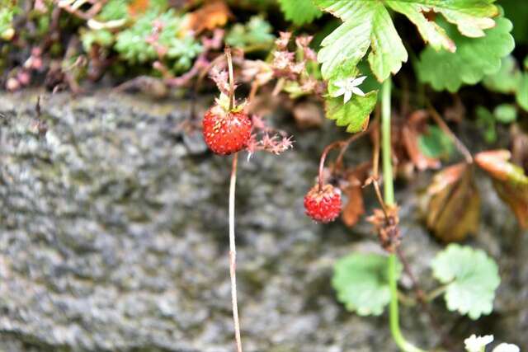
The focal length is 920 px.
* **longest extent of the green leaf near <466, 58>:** 28 mm
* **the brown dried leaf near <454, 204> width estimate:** 16 mm
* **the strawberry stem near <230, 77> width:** 1 mm
